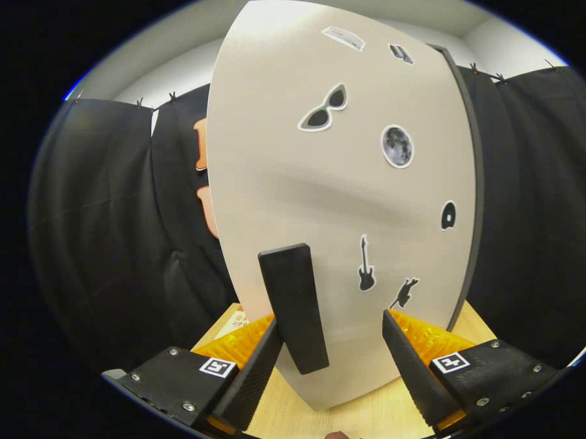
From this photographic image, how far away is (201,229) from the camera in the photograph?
36.11 inches

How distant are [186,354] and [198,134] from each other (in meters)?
0.998

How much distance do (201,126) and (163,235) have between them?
1.969 feet

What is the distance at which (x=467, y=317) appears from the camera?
18.52 inches

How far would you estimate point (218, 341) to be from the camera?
0.098 meters

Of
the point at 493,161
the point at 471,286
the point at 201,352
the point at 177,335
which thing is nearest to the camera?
the point at 201,352

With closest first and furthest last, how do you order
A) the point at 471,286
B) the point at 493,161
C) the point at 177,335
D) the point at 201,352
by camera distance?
the point at 201,352
the point at 493,161
the point at 471,286
the point at 177,335

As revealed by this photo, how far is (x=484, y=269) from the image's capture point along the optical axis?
599 mm

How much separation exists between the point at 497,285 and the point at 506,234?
292 mm

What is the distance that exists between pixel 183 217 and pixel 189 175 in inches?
8.72

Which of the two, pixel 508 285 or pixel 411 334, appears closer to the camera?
pixel 411 334

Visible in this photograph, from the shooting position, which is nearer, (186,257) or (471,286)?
(471,286)

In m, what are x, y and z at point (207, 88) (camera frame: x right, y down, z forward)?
(-0.467, -0.730, 0.784)

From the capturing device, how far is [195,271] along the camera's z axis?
3.085ft

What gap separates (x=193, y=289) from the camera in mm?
932

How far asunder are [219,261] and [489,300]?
1.319 metres

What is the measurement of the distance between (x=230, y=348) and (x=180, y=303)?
39.92 inches

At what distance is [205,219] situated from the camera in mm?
900

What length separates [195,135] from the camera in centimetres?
83.5

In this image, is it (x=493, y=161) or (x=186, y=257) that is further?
(x=186, y=257)

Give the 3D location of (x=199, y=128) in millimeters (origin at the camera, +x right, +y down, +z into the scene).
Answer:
(-447, -471, 823)

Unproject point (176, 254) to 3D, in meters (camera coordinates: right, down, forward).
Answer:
(-0.581, 0.182, 0.918)

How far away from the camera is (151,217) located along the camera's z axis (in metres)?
0.864
